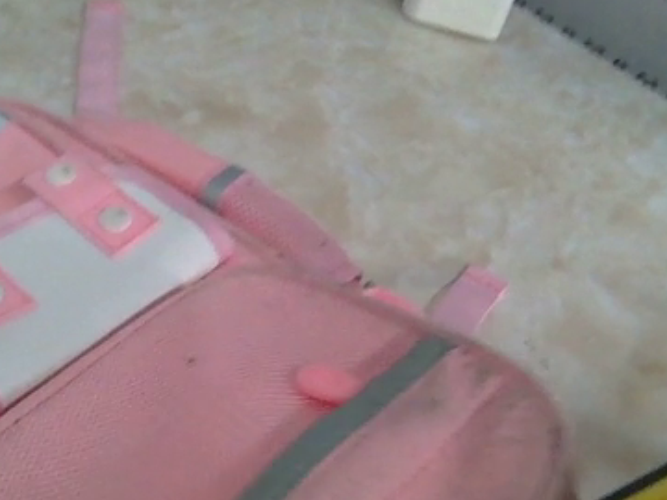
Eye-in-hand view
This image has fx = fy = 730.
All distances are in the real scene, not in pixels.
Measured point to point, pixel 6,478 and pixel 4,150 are 15.9 centimetres apart.
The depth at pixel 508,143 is 55.2 centimetres.
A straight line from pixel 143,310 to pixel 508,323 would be 24.9 centimetres long.
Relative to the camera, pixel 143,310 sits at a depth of 24.9 centimetres.
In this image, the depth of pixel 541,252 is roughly 48.1 centimetres.
